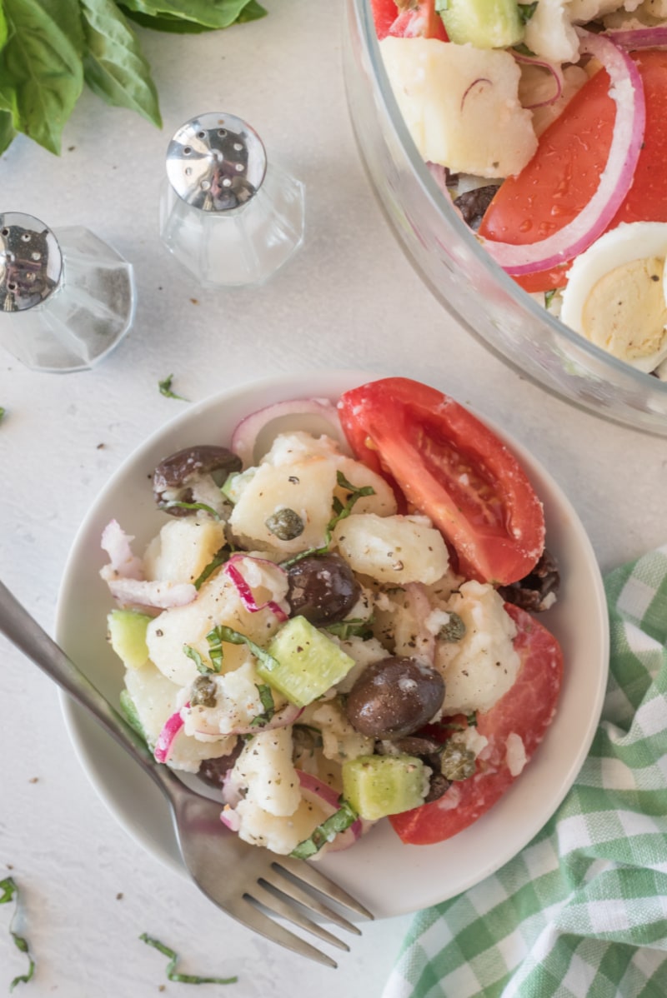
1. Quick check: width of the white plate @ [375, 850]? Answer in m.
0.173
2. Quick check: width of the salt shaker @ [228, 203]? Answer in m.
0.048
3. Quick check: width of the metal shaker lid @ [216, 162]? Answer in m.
0.030
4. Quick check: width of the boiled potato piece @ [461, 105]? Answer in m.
0.038
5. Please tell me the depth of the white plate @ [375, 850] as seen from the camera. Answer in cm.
47.1
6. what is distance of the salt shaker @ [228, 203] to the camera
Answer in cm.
46.0
